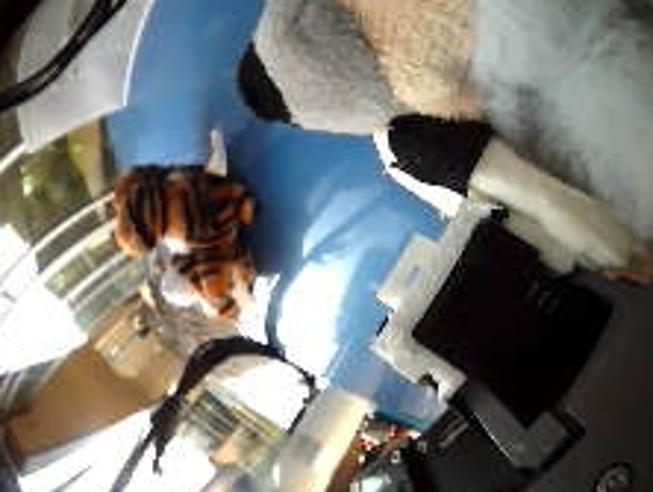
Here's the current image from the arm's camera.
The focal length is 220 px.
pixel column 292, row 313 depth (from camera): 24.4 cm.
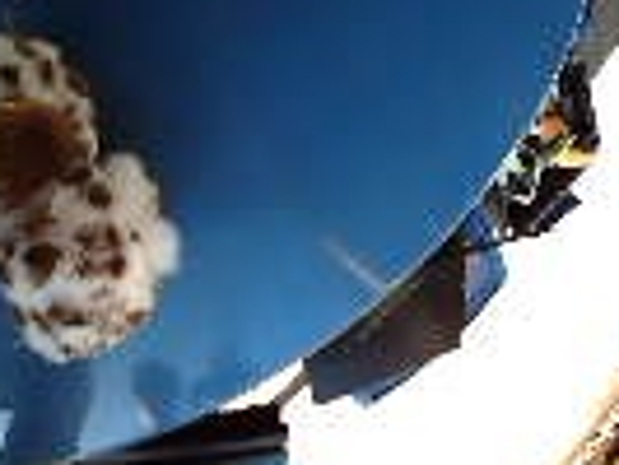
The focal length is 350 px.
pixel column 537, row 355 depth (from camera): 179.8 cm.
